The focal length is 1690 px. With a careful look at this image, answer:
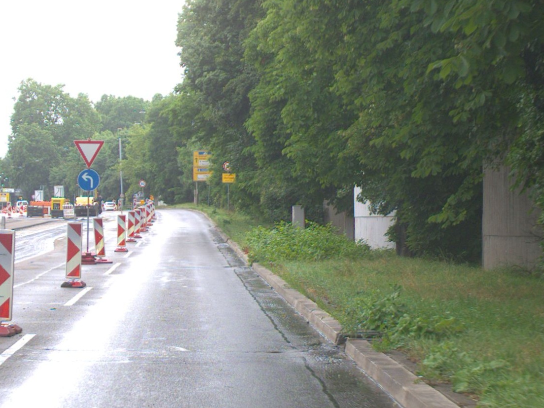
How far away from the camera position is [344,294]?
2596 cm

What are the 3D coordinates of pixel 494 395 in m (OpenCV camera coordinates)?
(1.62, 1.39, 12.38)

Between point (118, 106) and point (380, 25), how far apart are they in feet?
60.1

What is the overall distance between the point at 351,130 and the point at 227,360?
27.4 meters

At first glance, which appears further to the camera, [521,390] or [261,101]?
[261,101]

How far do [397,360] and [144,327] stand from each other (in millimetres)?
6402

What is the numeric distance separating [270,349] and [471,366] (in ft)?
17.0

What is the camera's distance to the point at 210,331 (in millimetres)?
21346

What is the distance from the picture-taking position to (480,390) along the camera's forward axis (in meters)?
12.9

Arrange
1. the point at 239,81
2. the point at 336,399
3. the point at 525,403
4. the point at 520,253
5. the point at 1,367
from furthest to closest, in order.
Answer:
the point at 239,81, the point at 520,253, the point at 1,367, the point at 336,399, the point at 525,403

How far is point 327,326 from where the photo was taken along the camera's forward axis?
22423mm

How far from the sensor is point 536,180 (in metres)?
28.2

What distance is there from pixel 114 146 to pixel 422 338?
2902cm

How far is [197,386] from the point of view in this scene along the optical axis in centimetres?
1504

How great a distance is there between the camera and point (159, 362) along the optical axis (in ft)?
55.8

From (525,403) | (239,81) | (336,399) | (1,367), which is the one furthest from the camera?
(239,81)

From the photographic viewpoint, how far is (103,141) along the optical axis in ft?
149

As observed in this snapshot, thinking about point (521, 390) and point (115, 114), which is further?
point (115, 114)

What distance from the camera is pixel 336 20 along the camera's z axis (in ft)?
94.4

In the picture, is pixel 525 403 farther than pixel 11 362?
No

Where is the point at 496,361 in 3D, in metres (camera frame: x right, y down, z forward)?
(1.93, 1.35, 14.61)

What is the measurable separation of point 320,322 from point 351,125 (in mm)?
21736

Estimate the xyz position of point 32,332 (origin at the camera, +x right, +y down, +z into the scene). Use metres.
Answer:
(-2.86, 1.53, 20.11)
